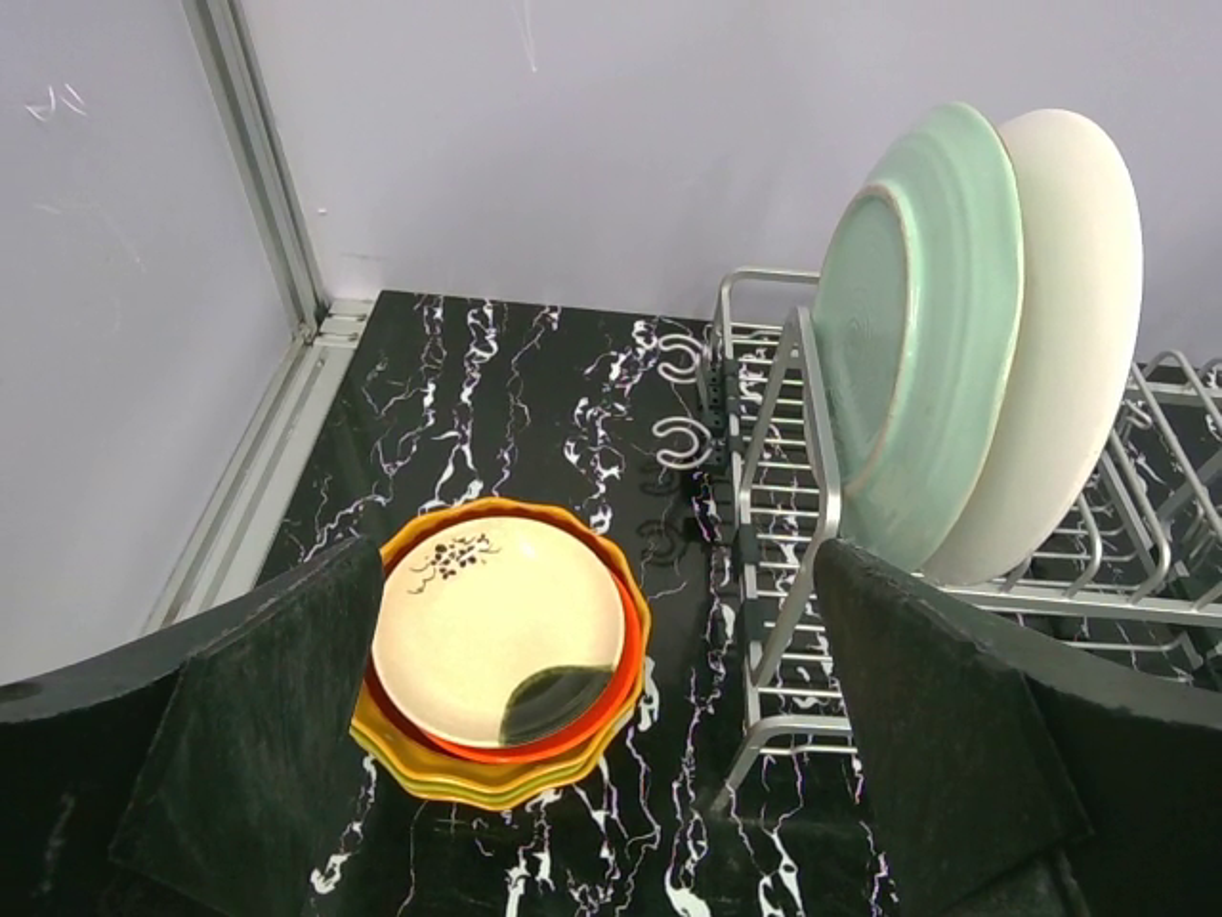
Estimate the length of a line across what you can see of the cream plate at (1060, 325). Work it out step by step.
Physical size ≈ 15.9 cm
Edge pixels: (1011, 571), (1087, 118)
Apparent size = sqrt((1087 - 1011)^2 + (571 - 118)^2) = 459 px
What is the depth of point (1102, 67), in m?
0.55
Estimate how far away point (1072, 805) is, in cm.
6.9
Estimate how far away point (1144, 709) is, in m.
0.07
